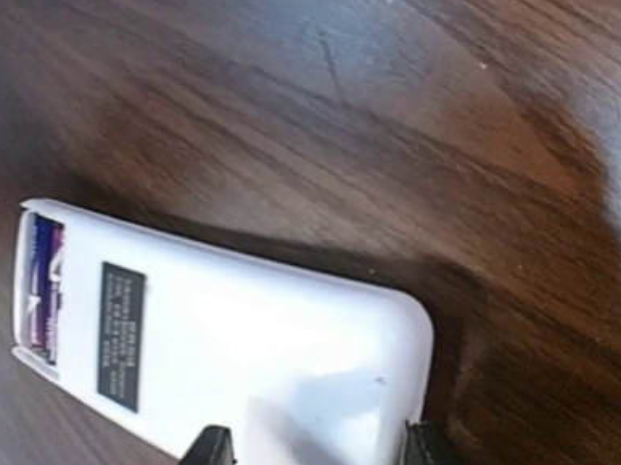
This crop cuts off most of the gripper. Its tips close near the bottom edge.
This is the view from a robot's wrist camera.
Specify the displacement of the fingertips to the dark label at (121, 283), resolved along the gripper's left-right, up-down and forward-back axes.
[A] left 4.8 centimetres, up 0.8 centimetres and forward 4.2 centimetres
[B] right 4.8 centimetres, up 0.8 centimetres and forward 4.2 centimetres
[A]
